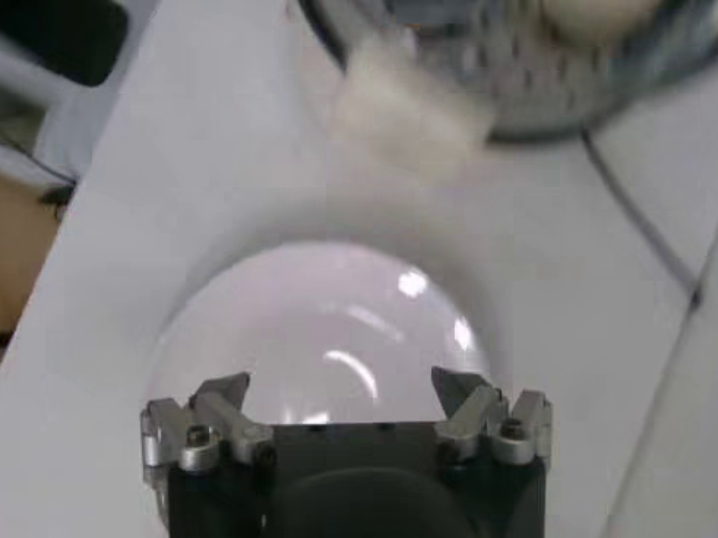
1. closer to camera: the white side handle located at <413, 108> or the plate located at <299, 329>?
the white side handle
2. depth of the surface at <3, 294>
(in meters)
1.078 meters
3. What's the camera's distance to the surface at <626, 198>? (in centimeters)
49.9 centimeters
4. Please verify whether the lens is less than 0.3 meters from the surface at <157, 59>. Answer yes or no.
no
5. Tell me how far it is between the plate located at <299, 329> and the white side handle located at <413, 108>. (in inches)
9.6 inches
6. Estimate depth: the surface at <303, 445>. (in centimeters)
15.6 centimeters
